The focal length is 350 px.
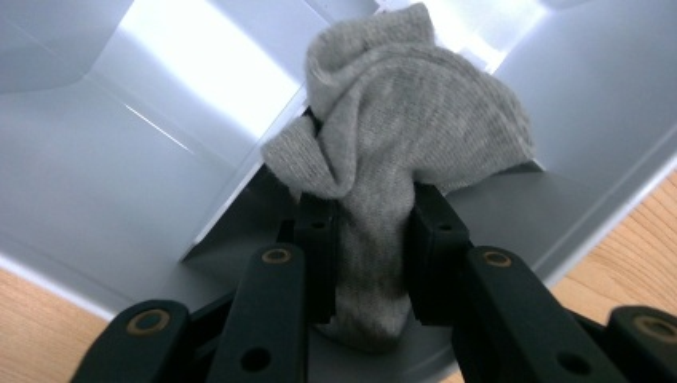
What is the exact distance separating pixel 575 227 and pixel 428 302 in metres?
0.04

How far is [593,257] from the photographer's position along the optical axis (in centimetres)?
17.5

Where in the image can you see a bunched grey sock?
[391, 150]

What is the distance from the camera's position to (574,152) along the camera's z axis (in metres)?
0.09

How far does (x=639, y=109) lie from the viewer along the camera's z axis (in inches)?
3.25

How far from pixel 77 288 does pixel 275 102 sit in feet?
0.29

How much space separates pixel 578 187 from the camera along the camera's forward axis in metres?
0.08

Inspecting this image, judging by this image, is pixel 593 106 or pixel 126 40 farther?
pixel 126 40

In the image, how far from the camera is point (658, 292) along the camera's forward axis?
189 mm

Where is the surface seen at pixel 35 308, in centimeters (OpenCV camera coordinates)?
(-12.8, 5.0, 14.6)

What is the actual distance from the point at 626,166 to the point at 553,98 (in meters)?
0.04

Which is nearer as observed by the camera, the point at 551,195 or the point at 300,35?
the point at 551,195

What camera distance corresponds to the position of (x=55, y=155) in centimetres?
8.9

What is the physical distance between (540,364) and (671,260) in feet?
0.66

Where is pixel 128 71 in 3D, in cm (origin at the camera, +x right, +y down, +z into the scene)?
(-7.4, -4.2, 12.1)

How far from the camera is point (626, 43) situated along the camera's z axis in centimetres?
9.7

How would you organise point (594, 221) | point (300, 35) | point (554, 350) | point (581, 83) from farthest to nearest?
point (300, 35), point (581, 83), point (594, 221), point (554, 350)

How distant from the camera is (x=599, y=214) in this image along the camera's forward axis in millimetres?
76
